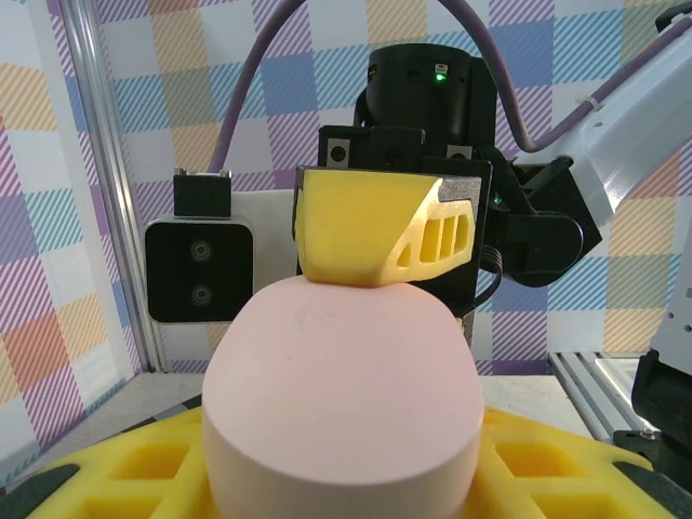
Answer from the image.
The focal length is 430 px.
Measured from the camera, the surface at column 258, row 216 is 175 mm away.
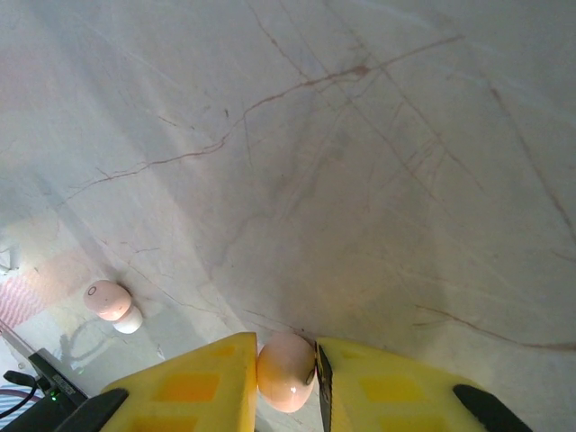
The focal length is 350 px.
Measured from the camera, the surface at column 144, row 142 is 97 mm away.
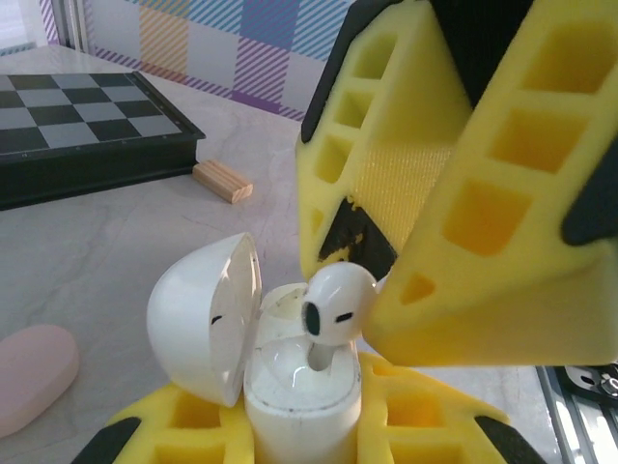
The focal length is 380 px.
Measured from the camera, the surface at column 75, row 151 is 326 mm away.
